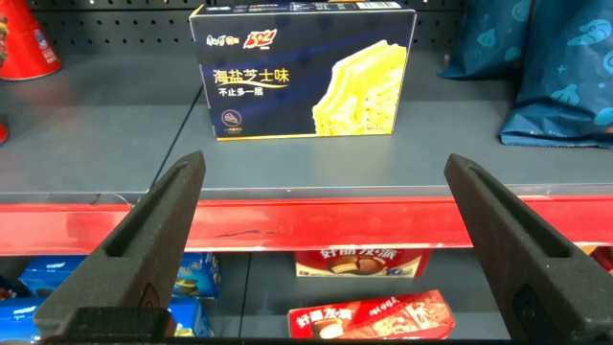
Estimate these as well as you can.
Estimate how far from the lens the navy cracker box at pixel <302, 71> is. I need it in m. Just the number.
0.283

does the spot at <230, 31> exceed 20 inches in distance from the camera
no

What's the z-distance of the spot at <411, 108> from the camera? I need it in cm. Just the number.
35.5

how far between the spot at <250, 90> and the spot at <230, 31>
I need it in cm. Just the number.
5.4

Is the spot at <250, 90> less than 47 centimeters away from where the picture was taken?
yes

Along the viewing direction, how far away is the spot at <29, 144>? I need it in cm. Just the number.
30.6

